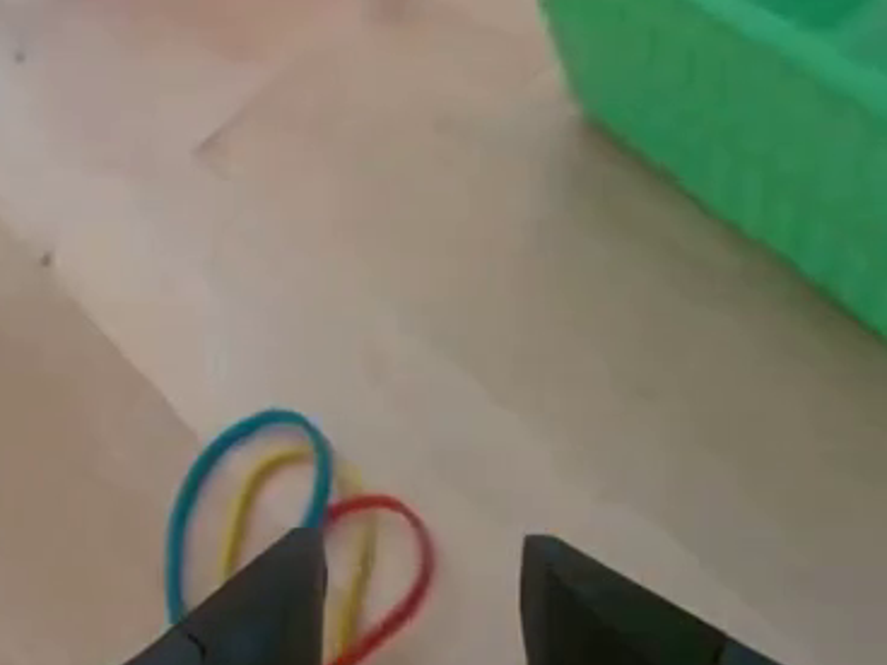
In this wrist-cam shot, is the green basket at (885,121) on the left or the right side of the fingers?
Right.
